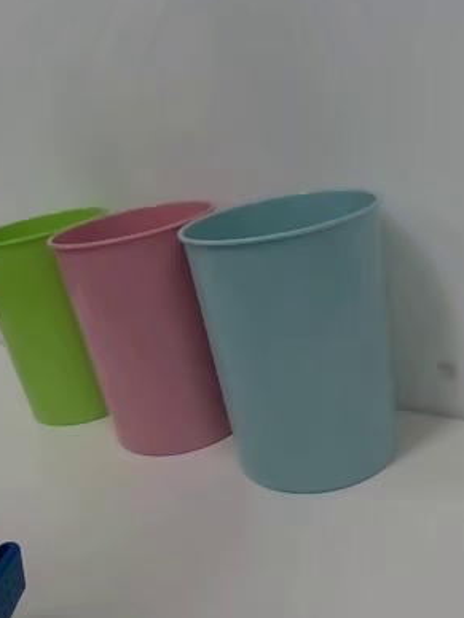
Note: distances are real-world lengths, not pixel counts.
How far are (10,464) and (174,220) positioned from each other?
0.317m

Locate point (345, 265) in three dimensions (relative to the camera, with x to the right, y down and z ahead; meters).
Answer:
(0.082, -0.031, 0.456)

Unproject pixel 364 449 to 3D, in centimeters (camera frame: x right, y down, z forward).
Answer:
(10.9, 11.7, 50.7)

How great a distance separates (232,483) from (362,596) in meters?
0.183

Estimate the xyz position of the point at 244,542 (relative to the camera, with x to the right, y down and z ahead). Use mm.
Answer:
(10, 182, 471)

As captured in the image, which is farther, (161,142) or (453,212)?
(161,142)

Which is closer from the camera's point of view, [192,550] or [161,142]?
[192,550]

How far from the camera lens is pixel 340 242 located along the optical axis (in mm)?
449

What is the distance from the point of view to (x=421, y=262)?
55.2cm

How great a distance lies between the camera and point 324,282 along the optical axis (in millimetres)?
453

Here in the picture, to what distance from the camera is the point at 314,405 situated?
48.5 centimetres

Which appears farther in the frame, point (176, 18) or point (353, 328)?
point (176, 18)

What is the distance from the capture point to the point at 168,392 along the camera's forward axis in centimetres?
59.8

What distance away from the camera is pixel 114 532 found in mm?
517

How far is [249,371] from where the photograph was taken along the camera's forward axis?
493mm

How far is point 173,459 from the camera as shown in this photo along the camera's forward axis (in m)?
0.615

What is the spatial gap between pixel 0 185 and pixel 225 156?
1.330 feet

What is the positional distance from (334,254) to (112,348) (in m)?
0.246

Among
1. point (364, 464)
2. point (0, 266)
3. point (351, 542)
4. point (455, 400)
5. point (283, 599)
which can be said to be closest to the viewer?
point (283, 599)

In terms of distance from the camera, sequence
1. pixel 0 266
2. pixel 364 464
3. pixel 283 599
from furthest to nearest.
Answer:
pixel 0 266 → pixel 364 464 → pixel 283 599

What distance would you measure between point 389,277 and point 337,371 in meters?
0.141

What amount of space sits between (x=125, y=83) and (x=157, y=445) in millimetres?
378

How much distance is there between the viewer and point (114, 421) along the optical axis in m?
0.655
